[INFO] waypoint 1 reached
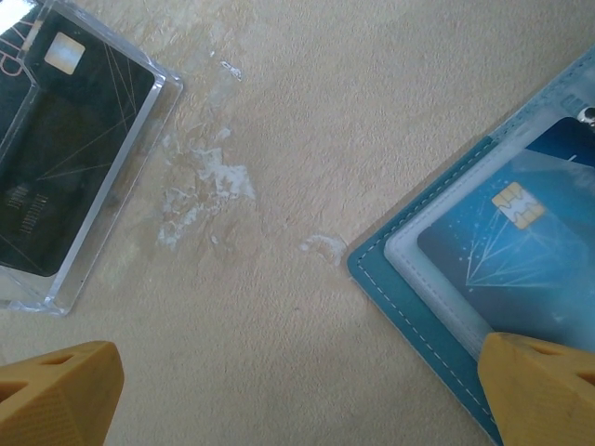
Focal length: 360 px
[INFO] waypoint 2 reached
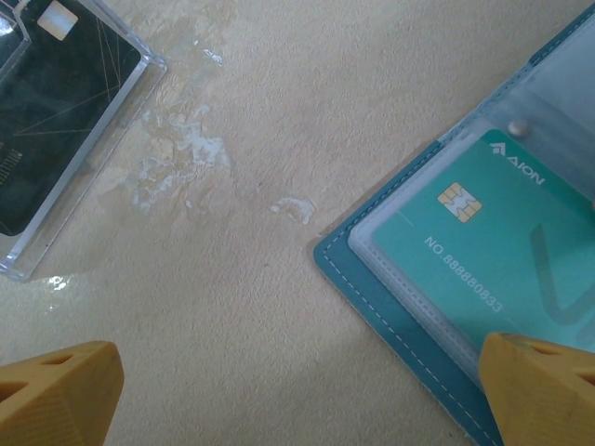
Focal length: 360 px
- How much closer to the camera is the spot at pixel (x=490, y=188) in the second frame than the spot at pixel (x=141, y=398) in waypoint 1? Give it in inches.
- 0.8 inches
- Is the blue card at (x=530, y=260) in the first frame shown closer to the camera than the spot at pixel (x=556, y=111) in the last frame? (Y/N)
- Y
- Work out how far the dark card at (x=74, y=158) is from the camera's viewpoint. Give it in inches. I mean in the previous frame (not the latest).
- 5.0 inches
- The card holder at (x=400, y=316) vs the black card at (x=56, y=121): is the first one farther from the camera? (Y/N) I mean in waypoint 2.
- N
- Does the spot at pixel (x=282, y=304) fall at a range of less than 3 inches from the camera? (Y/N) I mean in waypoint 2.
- N
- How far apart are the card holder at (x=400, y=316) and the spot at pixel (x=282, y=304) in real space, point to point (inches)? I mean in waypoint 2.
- 1.5 inches
